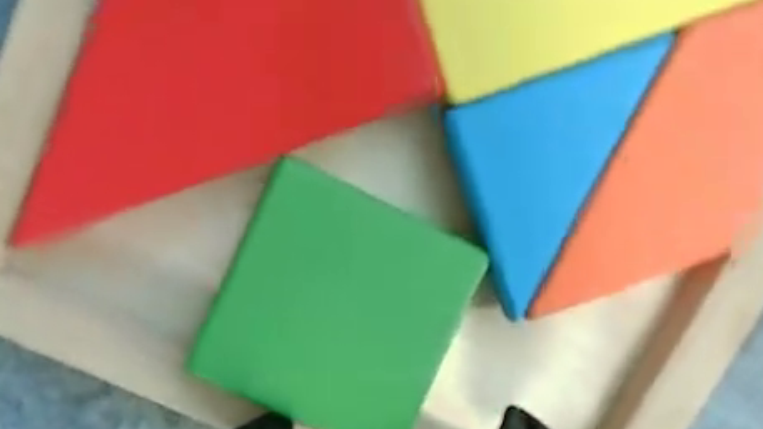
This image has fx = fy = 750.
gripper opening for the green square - 35 mm
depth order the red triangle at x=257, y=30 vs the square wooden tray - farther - The square wooden tray
